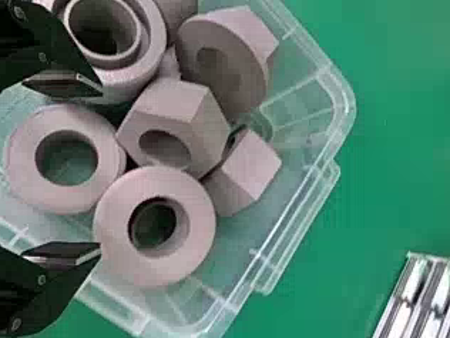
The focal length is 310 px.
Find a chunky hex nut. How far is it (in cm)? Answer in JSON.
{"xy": [174, 131], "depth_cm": 25.7}
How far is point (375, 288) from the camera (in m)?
0.473
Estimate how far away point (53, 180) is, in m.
0.300
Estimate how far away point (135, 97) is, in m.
0.285
